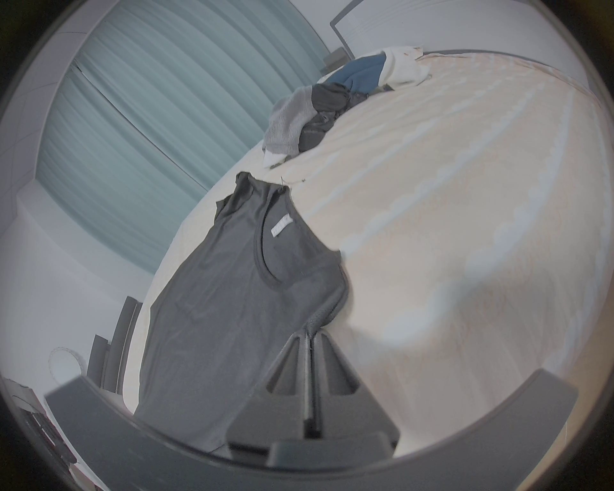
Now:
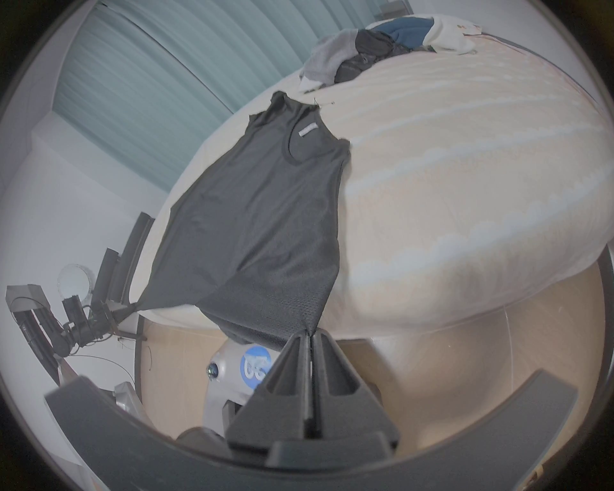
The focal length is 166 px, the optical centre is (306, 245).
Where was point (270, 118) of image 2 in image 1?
[237, 204]
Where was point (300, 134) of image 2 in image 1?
[273, 233]
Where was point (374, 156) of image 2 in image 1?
[389, 279]
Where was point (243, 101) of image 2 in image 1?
[216, 178]
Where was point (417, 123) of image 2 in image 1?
[428, 202]
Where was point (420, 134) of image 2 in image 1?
[442, 224]
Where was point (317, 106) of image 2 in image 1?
[286, 188]
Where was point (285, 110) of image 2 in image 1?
[252, 194]
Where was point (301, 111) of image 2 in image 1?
[269, 195]
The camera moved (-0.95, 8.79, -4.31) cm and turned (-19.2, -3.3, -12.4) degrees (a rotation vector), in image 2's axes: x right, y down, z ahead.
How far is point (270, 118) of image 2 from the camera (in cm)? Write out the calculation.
Match in image 1: (237, 204)
Lens distortion: too large to triangulate
Depth by eye ≈ 35.8 cm
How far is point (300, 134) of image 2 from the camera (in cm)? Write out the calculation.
Match in image 1: (273, 233)
Lens distortion: too large to triangulate
Depth by eye ≈ 23.7 cm
